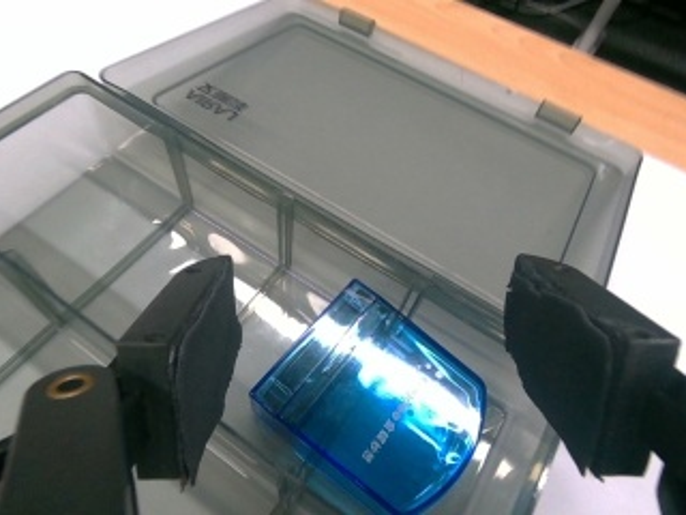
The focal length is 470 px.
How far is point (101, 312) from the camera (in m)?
0.163
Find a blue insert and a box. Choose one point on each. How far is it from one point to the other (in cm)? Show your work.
Blue insert: pixel (367, 391), depth ≈ 13.4 cm
Box: pixel (281, 144), depth ≈ 20.8 cm
Gap across the image ≈ 9.5 cm
Depth gap = 20.8 − 13.4 = 7.4 cm
Total distance = √(gap across the image² + depth gap²) = √(9.5² + 7.4²) = 12.0 cm
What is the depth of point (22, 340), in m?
0.155
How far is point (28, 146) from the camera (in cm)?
20.1
